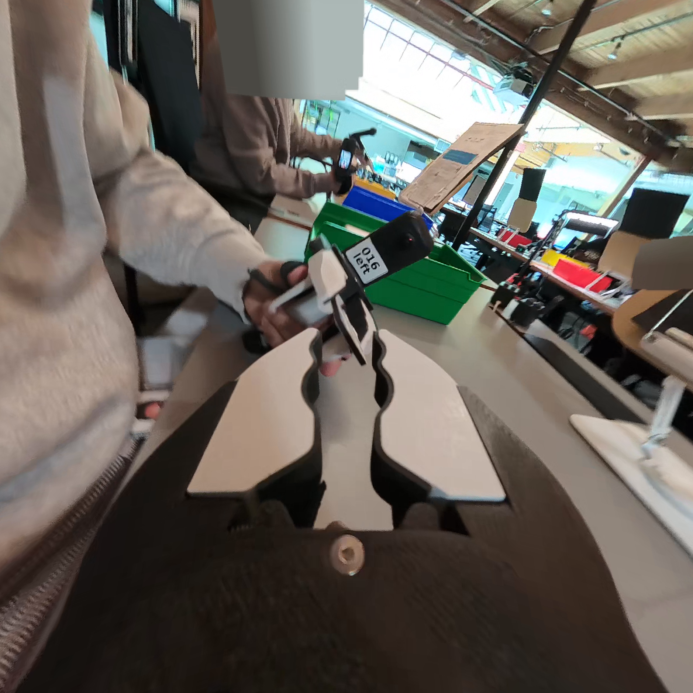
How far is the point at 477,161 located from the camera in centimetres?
116.5

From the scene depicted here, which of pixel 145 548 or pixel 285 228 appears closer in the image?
pixel 145 548

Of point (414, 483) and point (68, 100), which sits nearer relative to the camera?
point (414, 483)

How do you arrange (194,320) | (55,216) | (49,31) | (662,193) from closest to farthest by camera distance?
(49,31)
(55,216)
(194,320)
(662,193)

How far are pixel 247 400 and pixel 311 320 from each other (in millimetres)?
183

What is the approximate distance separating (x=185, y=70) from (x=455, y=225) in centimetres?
401.4

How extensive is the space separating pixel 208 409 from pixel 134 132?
0.369 m

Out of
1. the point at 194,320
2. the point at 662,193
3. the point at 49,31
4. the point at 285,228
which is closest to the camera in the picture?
the point at 49,31

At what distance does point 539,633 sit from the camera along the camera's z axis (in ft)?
0.138

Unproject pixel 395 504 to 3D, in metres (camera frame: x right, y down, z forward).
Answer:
(0.012, 0.040, 0.075)

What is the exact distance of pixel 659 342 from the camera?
31.8 cm

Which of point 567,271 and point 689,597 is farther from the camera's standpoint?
point 567,271

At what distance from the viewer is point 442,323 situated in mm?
542

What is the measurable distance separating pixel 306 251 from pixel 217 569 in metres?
0.463

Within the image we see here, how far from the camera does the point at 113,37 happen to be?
54.8 centimetres

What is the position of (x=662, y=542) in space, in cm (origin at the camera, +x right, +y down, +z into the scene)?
(30.0, 18.6, 27.8)

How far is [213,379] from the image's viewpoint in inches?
10.11

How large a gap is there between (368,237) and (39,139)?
25.3 cm

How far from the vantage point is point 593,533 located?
0.259 metres

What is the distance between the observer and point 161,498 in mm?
62

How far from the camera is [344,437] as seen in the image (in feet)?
0.831

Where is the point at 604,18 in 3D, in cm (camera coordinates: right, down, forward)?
(318.6, -404.3, 367.6)

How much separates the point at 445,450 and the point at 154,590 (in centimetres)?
6.2
